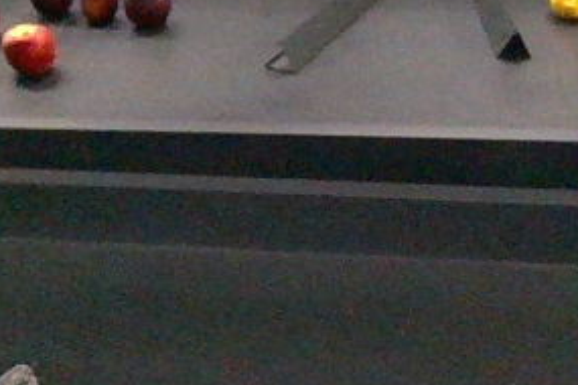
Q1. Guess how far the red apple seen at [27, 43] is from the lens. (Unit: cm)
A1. roughly 111.5 cm

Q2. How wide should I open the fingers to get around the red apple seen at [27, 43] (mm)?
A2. roughly 71 mm

